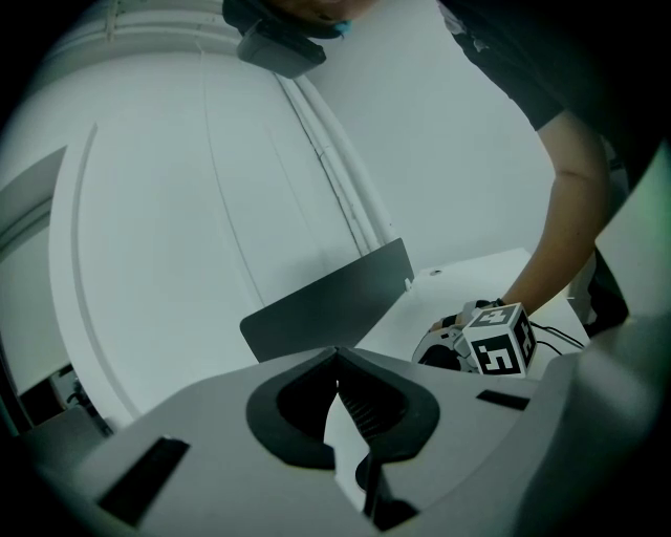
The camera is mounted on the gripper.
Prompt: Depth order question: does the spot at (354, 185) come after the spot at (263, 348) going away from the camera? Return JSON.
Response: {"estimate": true}

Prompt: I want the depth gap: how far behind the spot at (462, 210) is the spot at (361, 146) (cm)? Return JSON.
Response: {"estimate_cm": 16.7}

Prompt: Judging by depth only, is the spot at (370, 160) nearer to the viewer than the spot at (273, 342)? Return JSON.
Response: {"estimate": false}

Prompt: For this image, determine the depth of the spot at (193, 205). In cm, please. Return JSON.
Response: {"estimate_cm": 34.3}

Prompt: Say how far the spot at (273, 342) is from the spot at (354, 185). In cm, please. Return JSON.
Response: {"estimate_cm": 87.2}

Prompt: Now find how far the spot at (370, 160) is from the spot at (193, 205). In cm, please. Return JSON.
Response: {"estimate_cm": 91.0}

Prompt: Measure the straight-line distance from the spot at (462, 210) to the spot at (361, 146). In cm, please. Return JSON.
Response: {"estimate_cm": 69.1}

